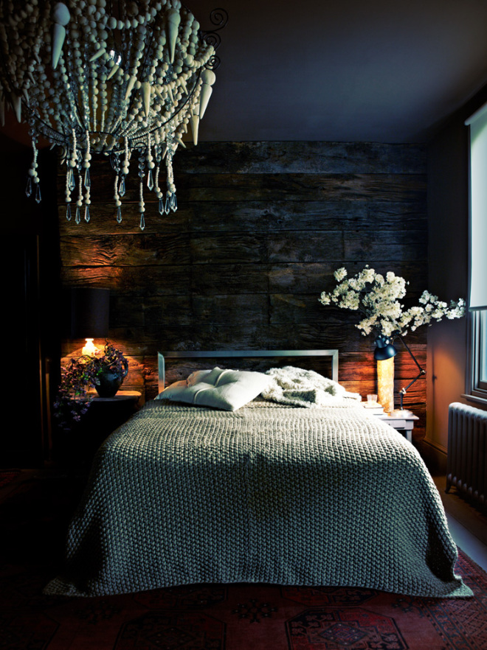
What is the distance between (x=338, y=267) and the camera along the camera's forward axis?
3.59 metres

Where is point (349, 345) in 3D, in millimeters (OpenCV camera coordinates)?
(874, 168, 3623)

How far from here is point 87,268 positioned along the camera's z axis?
3.60 metres

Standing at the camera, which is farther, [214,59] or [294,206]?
[294,206]

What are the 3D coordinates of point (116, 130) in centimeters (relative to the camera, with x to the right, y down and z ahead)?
(-56, -85, 192)

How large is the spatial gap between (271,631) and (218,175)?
3077mm

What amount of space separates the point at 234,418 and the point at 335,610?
0.94 m

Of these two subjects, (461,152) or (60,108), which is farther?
(461,152)

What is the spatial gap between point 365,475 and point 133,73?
6.02 feet

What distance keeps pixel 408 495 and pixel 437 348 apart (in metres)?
1.96

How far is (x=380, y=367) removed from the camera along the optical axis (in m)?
3.35

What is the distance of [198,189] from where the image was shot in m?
3.57

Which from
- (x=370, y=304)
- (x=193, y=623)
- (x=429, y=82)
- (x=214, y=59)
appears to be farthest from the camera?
(x=370, y=304)

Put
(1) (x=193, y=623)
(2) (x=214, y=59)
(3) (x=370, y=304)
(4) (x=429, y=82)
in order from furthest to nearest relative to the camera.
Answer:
1. (3) (x=370, y=304)
2. (4) (x=429, y=82)
3. (2) (x=214, y=59)
4. (1) (x=193, y=623)

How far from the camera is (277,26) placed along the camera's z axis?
2.11 meters

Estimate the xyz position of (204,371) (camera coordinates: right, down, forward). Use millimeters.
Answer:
(-279, 331, 3102)

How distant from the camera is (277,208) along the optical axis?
3582mm

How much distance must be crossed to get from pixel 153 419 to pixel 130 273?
1.67m

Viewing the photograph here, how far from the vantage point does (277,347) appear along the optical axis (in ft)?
11.8

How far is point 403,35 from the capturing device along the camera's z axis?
2.20 meters

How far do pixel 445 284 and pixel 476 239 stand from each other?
49 cm

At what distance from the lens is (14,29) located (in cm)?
154

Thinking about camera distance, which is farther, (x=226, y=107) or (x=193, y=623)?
(x=226, y=107)
